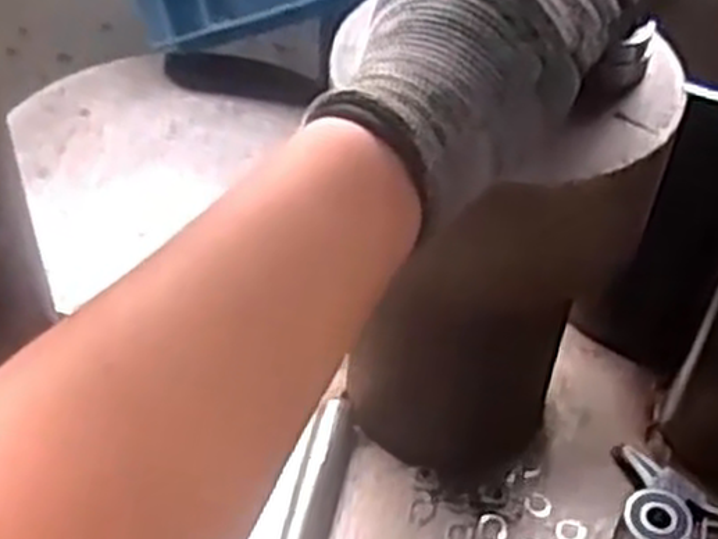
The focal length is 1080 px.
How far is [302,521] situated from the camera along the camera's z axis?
0.535m

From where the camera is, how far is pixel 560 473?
0.581 m

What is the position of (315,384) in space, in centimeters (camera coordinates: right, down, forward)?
(-1.3, 3.6, 33.2)

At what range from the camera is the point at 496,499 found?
55.9 centimetres

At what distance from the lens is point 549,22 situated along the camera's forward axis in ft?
1.196

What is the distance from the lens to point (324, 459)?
22.09 inches

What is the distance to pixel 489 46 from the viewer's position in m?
0.359

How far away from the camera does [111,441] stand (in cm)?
26.0

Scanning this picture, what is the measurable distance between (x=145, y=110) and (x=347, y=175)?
1.502 feet

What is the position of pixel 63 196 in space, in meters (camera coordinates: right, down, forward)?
(-0.185, -0.044, 0.687)

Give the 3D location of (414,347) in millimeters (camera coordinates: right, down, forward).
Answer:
(28, 40, 525)

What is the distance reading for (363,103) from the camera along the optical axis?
349 mm

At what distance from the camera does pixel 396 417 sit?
559 mm

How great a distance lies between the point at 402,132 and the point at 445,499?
0.278 meters

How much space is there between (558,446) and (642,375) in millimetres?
74
